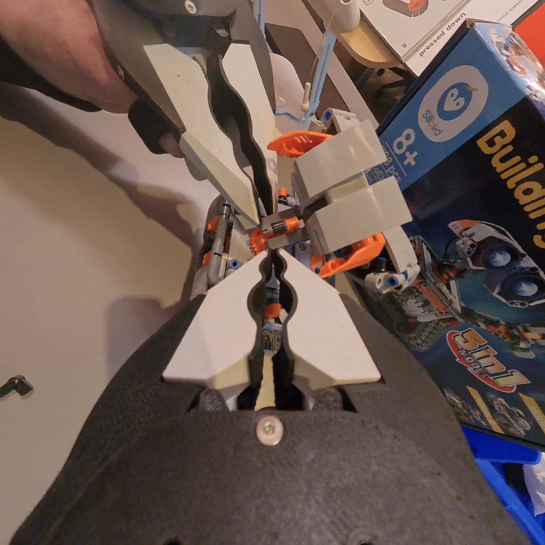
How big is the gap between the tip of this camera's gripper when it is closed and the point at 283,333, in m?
0.083

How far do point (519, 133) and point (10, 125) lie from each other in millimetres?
453

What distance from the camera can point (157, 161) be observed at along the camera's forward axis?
0.948ft

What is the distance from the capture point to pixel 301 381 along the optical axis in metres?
0.072

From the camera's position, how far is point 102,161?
265 millimetres

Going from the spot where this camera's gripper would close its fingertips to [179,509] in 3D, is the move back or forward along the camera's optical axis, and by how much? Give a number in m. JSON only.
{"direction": "back", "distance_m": 0.113}

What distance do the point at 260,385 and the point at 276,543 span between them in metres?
0.223

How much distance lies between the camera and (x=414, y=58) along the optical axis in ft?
0.715

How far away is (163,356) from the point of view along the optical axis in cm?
6.9

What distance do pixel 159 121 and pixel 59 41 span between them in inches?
3.09

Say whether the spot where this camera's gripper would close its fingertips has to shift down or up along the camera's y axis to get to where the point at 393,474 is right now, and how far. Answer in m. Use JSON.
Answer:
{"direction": "down", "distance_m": 0.053}

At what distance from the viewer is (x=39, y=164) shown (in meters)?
0.240

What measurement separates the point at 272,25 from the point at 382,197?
605 mm

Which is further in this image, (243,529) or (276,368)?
(276,368)

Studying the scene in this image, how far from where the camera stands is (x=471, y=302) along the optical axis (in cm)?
20.3

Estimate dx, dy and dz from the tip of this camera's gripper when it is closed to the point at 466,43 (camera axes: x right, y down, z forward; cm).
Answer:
(13.1, -14.0, 0.2)

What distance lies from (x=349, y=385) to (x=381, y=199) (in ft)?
0.290

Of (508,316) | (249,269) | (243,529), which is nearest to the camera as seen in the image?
(243,529)

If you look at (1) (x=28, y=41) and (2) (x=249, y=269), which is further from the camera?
(1) (x=28, y=41)

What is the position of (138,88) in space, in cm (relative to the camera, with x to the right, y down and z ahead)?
(-6.6, -9.1, 11.3)

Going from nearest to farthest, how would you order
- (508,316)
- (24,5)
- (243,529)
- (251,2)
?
1. (243,529)
2. (24,5)
3. (508,316)
4. (251,2)

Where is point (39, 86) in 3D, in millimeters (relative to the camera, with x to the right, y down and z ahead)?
(-189, -151, 185)

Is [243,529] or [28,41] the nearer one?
[243,529]

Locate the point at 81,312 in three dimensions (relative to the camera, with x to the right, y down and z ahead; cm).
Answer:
(-17.7, 3.7, 21.2)

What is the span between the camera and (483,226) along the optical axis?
179 mm

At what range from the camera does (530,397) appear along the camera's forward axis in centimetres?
18.9

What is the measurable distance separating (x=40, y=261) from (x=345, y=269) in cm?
27.2
